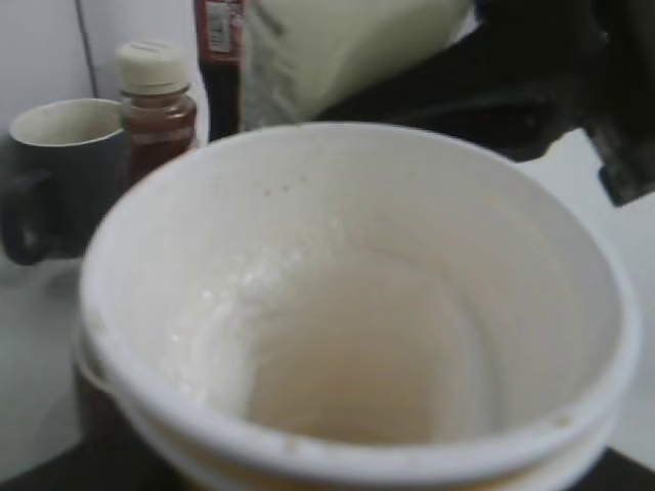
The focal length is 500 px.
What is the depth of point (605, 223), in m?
0.405
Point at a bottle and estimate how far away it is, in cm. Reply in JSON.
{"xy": [158, 113], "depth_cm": 23.8}
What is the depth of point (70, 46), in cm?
40.3
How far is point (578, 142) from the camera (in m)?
0.532
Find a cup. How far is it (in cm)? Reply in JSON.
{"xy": [69, 145], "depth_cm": 31.4}
